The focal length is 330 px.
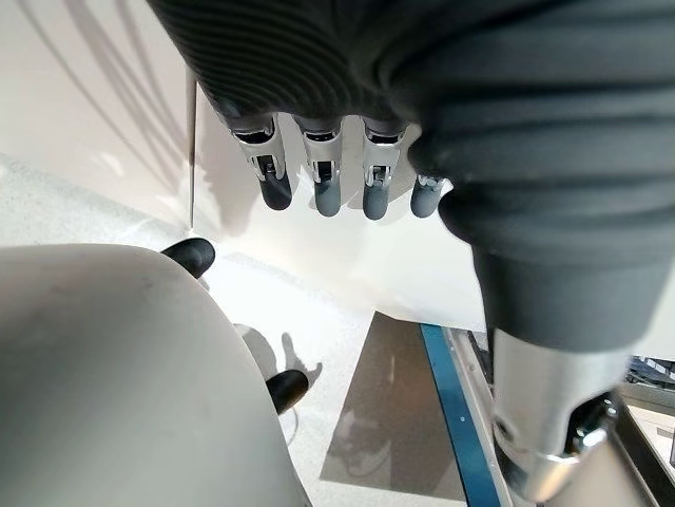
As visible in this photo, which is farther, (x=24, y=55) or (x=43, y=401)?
(x=24, y=55)

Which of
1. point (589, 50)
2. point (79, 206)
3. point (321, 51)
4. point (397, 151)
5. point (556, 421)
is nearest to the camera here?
point (589, 50)

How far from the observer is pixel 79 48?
0.160 m

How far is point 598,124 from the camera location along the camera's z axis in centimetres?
4.3

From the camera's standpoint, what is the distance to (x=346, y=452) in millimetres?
723

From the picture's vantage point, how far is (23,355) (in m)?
0.107

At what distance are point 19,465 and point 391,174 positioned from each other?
0.156m

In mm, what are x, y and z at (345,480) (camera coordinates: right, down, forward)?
(-4, 449, 724)

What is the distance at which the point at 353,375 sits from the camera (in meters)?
0.723

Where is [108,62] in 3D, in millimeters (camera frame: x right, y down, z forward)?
(-119, -104, 164)

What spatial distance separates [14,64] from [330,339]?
0.607 metres

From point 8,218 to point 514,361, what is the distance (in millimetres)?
772

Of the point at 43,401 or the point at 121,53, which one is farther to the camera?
the point at 121,53

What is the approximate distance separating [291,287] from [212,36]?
62.2 cm

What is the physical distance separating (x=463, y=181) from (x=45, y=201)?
2.459 ft

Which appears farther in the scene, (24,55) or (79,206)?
(79,206)

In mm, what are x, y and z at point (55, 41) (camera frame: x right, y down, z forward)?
(-142, -113, 159)

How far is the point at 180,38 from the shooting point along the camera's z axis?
6.9 centimetres

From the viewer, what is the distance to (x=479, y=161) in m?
0.051

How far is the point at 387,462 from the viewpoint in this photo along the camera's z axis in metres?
0.757

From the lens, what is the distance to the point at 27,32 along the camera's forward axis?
0.155 metres

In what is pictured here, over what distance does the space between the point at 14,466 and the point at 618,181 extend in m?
0.144

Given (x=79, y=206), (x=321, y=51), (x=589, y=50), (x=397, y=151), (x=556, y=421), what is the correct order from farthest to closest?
1. (x=79, y=206)
2. (x=397, y=151)
3. (x=556, y=421)
4. (x=321, y=51)
5. (x=589, y=50)
